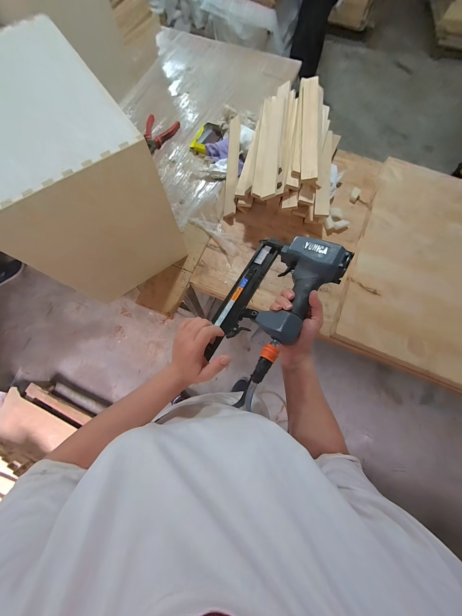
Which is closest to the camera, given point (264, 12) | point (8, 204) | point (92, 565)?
point (92, 565)

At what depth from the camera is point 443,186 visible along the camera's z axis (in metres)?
0.654

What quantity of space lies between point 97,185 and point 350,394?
150.5 centimetres

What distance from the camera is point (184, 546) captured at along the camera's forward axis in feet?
0.518

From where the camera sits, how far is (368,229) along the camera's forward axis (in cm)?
62.4

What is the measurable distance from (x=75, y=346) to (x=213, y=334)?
1.381 m

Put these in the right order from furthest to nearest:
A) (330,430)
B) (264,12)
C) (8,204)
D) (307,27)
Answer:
(307,27)
(264,12)
(330,430)
(8,204)

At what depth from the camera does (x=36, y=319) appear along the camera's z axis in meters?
1.349

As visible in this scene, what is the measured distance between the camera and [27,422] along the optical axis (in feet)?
3.522

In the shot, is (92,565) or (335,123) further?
(335,123)

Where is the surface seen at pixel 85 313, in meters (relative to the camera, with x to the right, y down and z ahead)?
(-0.943, 0.032, 1.364)

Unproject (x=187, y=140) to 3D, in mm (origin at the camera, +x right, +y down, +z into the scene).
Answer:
(-157, -608, 764)

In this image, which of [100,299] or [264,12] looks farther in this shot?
[264,12]

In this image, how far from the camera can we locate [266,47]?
46.77 inches

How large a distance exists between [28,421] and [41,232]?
4.107ft

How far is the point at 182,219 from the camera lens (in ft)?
2.236

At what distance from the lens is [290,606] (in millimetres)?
137

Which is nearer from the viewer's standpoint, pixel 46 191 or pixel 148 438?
pixel 148 438

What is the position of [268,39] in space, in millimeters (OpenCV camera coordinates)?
(205, -1483, 1165)

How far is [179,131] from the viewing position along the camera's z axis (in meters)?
0.778

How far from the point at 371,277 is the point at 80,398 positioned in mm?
1557

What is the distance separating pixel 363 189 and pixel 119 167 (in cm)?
75.3

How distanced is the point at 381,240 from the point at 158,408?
2.318 ft
